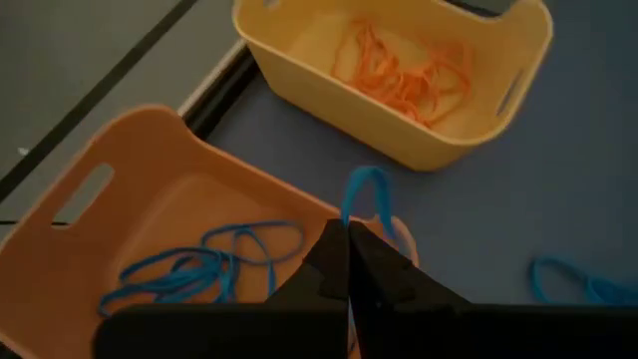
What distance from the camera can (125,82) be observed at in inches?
49.39

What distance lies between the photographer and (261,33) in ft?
0.87

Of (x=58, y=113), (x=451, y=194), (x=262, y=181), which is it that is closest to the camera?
(x=262, y=181)

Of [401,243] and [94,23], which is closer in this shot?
[401,243]

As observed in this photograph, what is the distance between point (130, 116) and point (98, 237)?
0.09 metres

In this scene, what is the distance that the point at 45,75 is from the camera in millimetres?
1276

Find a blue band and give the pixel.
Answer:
[366, 192]

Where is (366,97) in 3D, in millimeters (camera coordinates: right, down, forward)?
(28, -53, 202)

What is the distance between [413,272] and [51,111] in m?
1.57

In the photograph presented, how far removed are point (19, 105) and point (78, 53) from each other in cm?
29.7

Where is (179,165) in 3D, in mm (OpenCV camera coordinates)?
(-110, -14, 250)

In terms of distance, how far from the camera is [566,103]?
0.953ft

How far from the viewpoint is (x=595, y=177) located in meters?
0.26

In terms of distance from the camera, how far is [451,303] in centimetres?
5.5

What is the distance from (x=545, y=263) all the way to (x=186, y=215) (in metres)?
0.28

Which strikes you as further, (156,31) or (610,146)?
(156,31)

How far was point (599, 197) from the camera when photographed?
258 millimetres

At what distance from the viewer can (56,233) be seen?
195 millimetres
